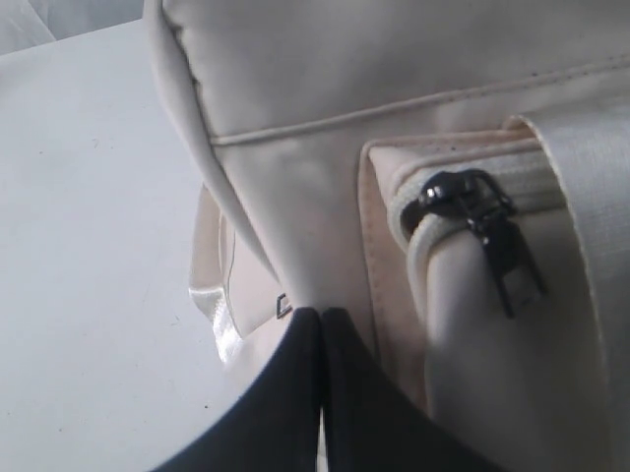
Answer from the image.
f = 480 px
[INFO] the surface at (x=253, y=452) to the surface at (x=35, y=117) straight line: 0.565 meters
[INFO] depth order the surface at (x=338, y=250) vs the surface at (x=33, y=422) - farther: The surface at (x=33, y=422)
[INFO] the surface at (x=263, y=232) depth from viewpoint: 0.123 meters
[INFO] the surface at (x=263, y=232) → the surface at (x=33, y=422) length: 0.226 meters
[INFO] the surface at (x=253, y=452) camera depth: 0.063 meters
